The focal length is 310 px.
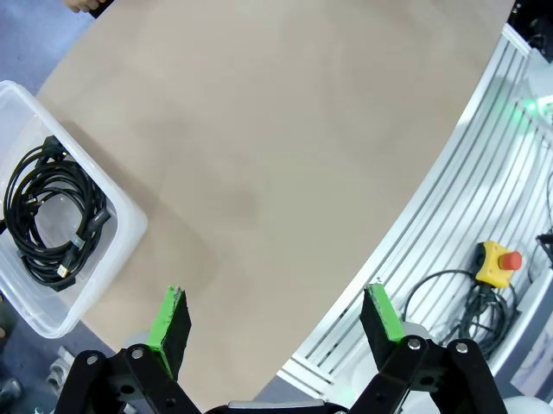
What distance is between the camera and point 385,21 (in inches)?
16.59

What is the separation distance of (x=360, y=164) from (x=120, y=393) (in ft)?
1.275

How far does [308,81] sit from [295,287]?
0.286 m

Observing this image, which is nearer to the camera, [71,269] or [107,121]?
[71,269]

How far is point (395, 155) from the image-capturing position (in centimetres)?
41.4

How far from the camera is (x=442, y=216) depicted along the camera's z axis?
1.846 ft

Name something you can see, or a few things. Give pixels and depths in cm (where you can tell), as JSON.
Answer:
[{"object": "yellow emergency-stop button", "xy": [497, 260], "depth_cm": 50.1}, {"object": "clear plastic bin", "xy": [121, 223]}]

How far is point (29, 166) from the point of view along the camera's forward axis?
1.288 ft

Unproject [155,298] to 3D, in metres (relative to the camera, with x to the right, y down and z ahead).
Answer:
(-0.165, 0.120, 0.401)

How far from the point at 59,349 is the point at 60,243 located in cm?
133.7

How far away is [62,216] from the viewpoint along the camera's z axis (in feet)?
1.279

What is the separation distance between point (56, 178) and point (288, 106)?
1.134 ft

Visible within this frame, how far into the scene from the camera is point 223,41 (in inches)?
16.37

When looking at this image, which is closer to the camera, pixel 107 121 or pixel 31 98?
pixel 31 98

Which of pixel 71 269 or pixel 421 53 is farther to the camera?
pixel 421 53

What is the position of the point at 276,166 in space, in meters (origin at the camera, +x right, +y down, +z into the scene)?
(0.001, -0.060, 0.411)

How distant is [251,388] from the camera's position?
0.399 metres

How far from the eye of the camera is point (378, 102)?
0.416m
